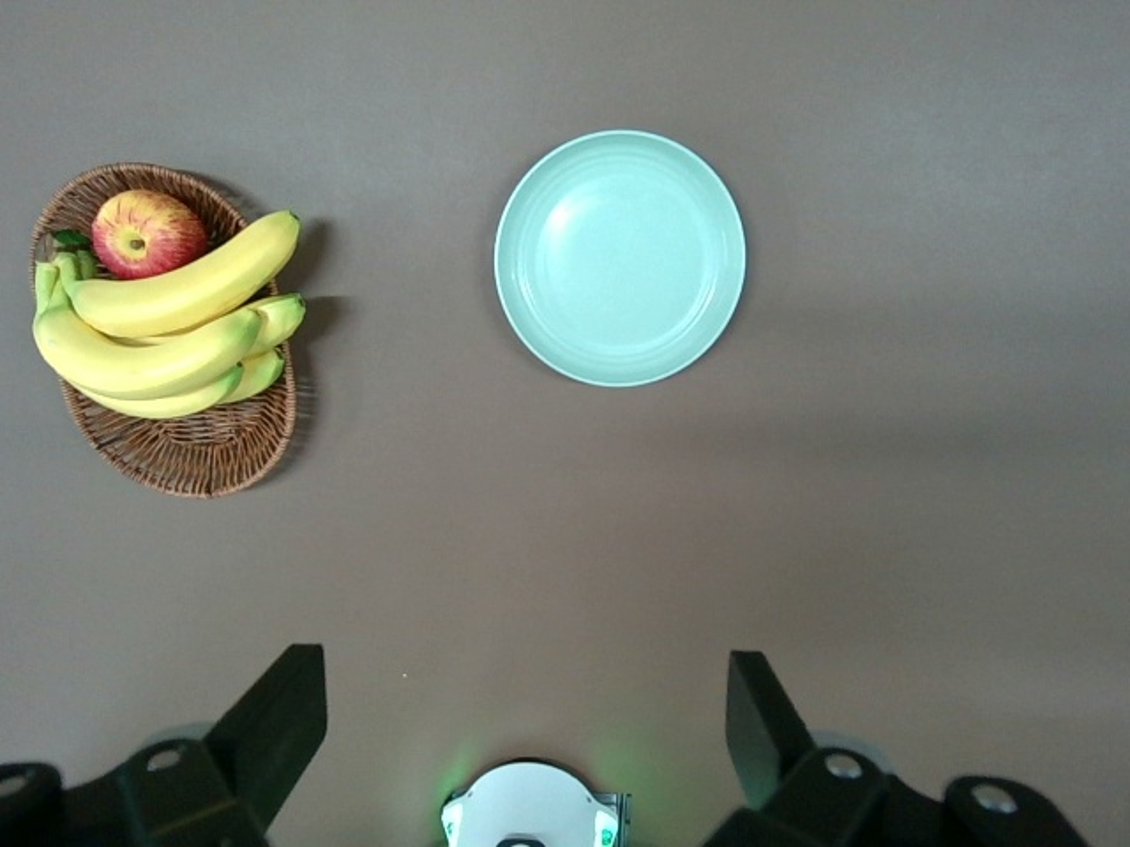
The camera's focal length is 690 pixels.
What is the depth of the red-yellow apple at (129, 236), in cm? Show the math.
Real size ≈ 7.5 cm
Edge pixels: (94, 248), (194, 215)
Apparent size = √((194 − 94)² + (248 − 215)²) = 105 px
Distance = focal length × real size ÷ apparent size = 690 × 7.5 ÷ 105 = 49.3 cm
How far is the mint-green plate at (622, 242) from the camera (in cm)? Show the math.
Real size ≈ 19.8 cm
Edge pixels: (619, 131), (619, 385)
Apparent size = 385 − 131 = 254 px
Distance = focal length × real size ÷ apparent size = 690 × 19.8 ÷ 254 = 53.8 cm
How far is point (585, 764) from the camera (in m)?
0.72
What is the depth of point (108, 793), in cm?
10.1
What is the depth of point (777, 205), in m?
0.55
